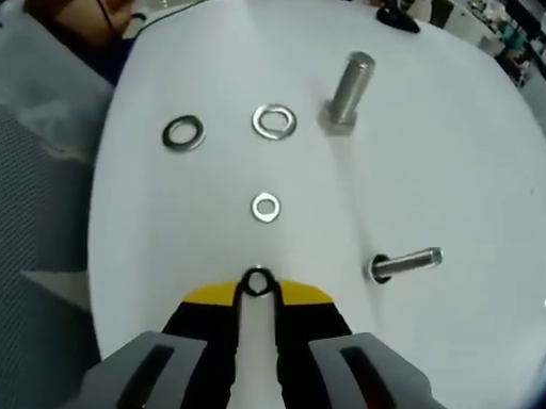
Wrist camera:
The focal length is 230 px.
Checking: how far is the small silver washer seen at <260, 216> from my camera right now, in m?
0.143 m.

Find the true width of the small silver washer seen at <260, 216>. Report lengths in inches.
0.7 in.

